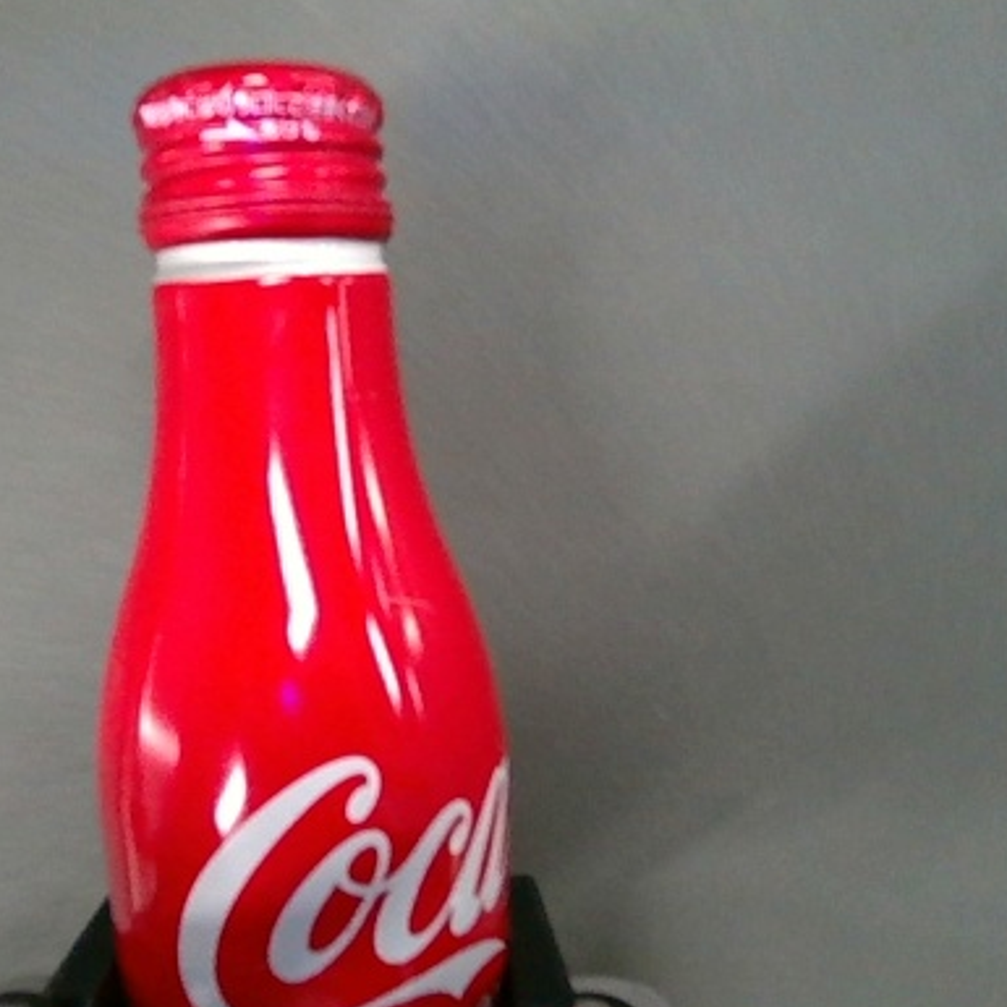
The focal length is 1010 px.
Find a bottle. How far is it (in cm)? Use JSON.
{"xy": [304, 736], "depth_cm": 10.0}
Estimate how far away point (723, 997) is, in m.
0.180
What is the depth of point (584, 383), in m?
0.160
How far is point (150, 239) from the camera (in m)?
0.104
